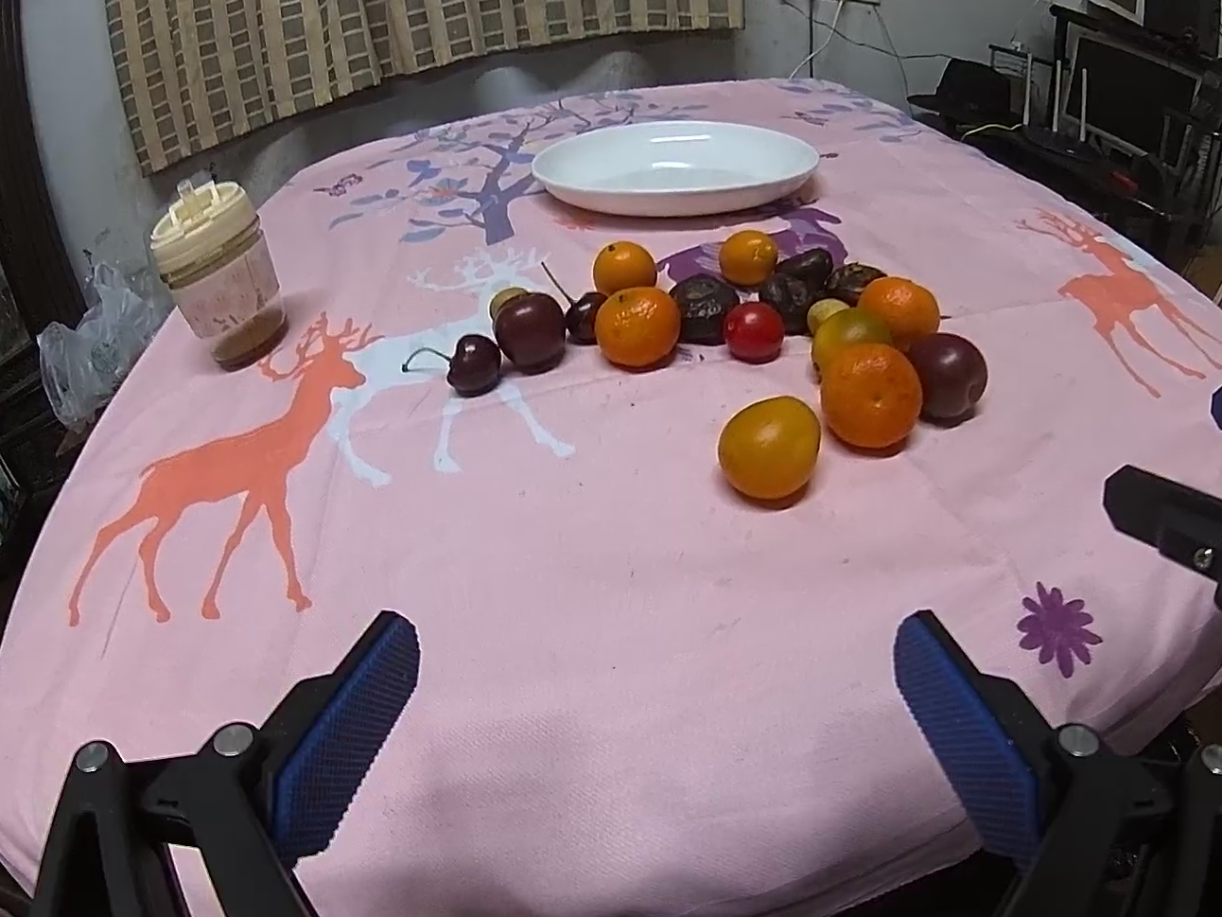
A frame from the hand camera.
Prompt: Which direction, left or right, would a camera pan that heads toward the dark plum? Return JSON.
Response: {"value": "right"}

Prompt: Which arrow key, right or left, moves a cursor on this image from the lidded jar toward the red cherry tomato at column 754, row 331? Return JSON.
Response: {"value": "right"}

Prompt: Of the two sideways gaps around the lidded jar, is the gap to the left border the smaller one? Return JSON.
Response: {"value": "yes"}

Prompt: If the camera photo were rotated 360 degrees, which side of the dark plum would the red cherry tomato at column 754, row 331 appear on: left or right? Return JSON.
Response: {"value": "left"}

